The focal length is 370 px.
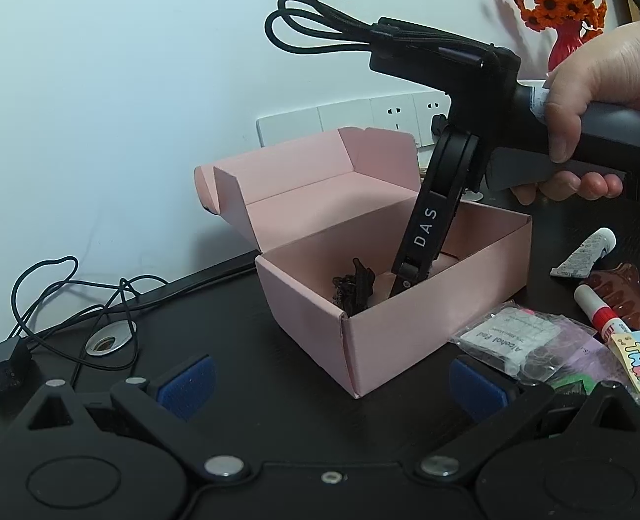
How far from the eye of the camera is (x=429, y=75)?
0.541 ft

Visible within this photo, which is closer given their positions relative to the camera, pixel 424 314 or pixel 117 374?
pixel 424 314

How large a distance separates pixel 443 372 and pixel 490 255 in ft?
0.269

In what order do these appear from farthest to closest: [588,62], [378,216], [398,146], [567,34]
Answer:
[567,34]
[398,146]
[378,216]
[588,62]

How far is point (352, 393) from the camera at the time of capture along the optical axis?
20.0cm

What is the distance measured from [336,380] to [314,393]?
15mm

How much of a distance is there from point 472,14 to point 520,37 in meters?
0.175

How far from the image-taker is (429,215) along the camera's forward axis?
0.183m

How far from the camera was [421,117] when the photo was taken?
1.807ft

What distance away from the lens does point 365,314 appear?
181 millimetres

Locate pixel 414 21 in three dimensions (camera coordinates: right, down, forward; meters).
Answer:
(0.153, -0.399, 0.508)

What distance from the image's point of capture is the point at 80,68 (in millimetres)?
322

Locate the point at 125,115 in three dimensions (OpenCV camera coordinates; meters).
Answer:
(-0.228, -0.170, 0.366)

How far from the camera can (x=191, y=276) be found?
0.421 metres

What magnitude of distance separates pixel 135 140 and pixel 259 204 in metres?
0.181

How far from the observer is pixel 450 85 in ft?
0.536

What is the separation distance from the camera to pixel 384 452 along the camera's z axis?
163mm

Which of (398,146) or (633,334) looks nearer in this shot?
(633,334)

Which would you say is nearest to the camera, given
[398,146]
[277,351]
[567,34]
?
[277,351]

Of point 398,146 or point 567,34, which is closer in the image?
point 398,146

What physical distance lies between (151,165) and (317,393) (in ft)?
1.093

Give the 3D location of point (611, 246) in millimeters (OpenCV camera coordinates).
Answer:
(268, -14, 262)

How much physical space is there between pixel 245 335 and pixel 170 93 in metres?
0.302
